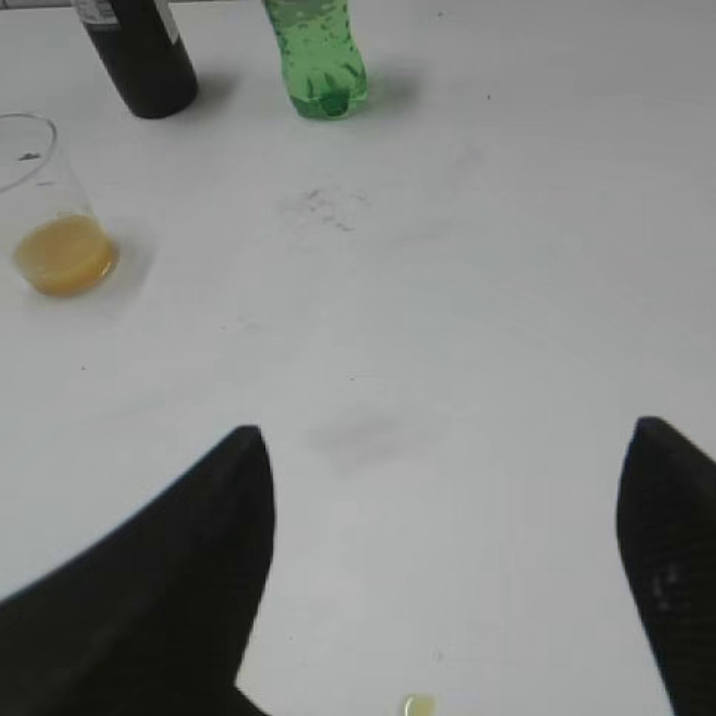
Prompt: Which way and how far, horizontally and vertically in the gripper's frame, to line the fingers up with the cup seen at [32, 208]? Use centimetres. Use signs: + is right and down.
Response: (-22.6, 3.5)

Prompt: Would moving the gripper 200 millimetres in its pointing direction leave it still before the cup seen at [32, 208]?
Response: yes

